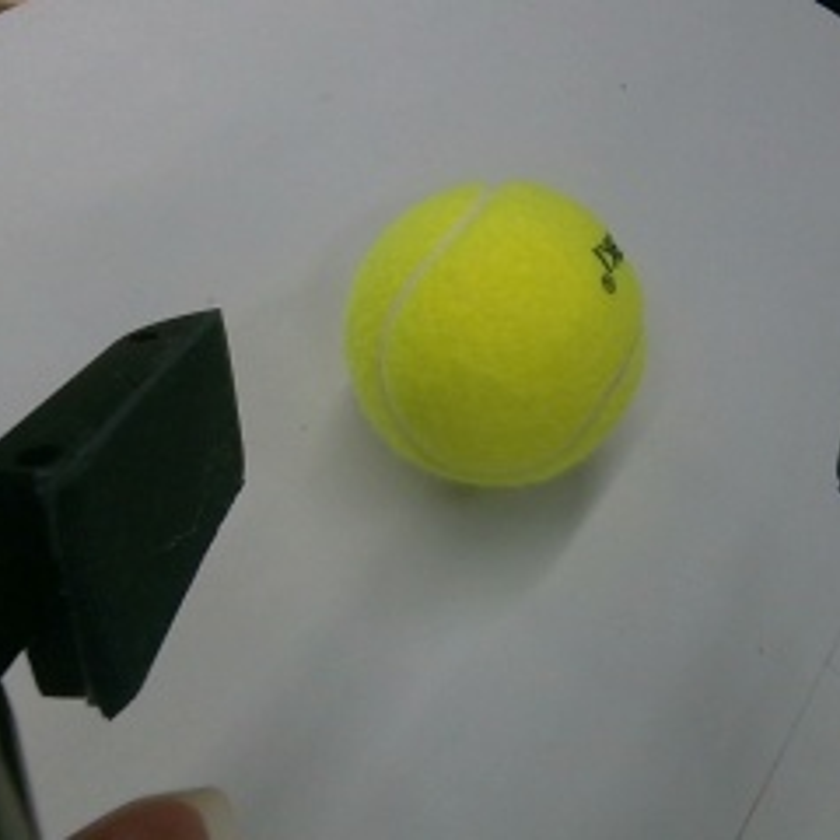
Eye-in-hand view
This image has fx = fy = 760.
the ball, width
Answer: around 2.4 inches
